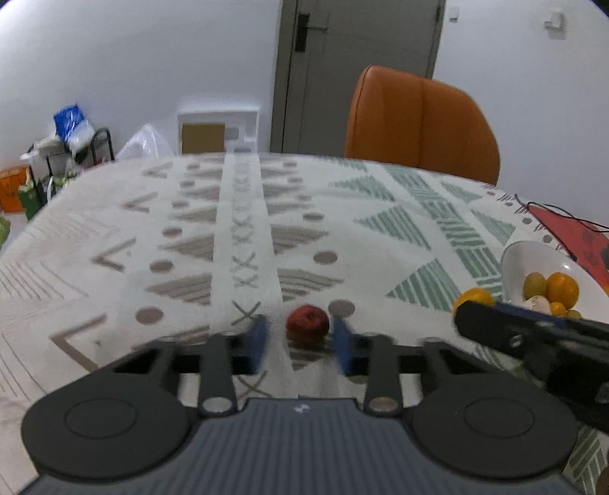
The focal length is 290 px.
In this picture, how far from the camera is the spot at (374, 44)?

about 48.0in

For this image, determine the depth of the spot at (92, 105).

about 46.4in

Which is at a greater distance from the camera, the spot at (420, 289) or the spot at (358, 19)?

the spot at (358, 19)

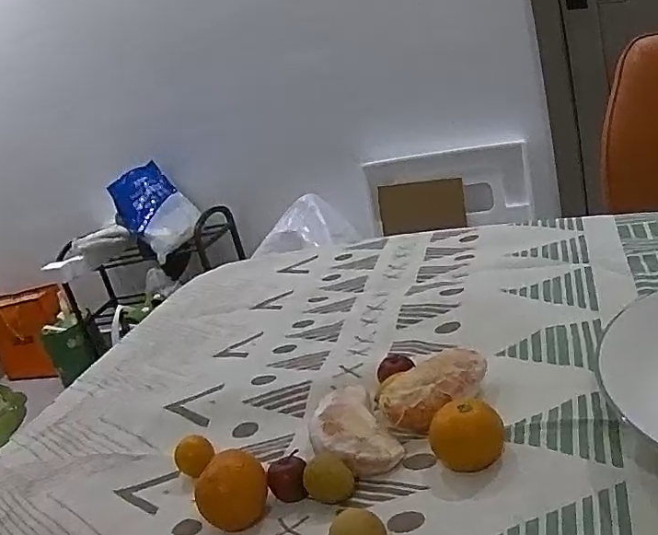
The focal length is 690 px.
In this picture, how far from the camera is the spot at (567, 478)?

about 12.2in

For this image, determine the depth of the spot at (47, 6).

about 83.0in

Which is at a greater distance from the camera, the spot at (276, 371) or the spot at (543, 101)?

the spot at (543, 101)

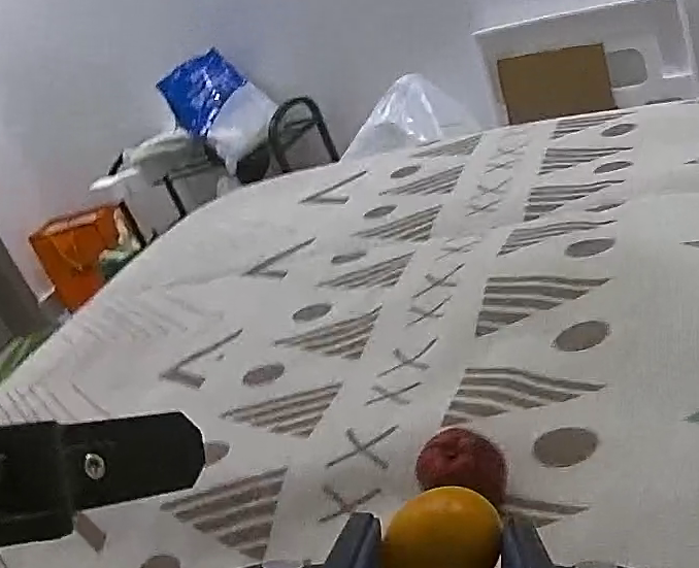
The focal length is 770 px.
In this picture, how far from the camera is the spot at (678, 342)?

about 8.7in

For this image, determine the depth of the spot at (115, 123).

about 89.1in

Which is at a greater distance from the camera, the spot at (517, 166) or the spot at (358, 22)?

the spot at (358, 22)

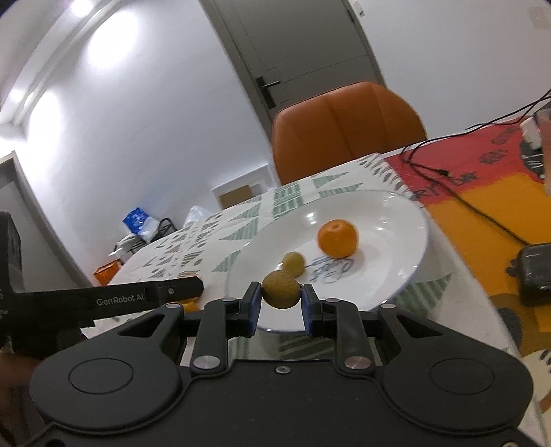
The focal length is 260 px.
In this picture, how far from the camera is the spot at (120, 173)?

about 70.8in

For this image, determine the depth of the spot at (438, 89).

about 34.6in

Which is at a greater distance from the camera, the spot at (266, 173) or the spot at (336, 85)?

the spot at (266, 173)

